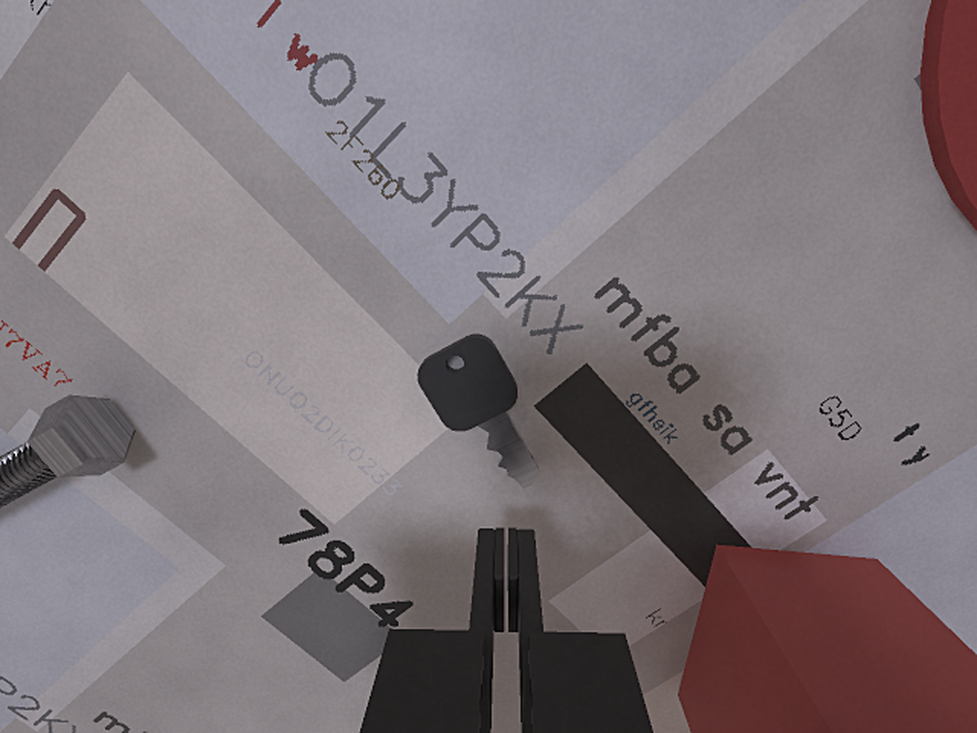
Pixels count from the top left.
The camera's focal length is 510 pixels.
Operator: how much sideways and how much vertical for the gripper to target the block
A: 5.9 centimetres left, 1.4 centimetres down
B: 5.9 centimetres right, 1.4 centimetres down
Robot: B
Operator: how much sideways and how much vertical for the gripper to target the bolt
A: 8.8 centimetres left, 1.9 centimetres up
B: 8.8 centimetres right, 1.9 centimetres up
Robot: A
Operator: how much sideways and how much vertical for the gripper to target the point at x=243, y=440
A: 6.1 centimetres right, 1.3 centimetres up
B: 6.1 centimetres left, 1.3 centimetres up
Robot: B
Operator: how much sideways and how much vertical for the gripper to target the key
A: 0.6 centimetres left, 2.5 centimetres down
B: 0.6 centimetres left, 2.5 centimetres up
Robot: B
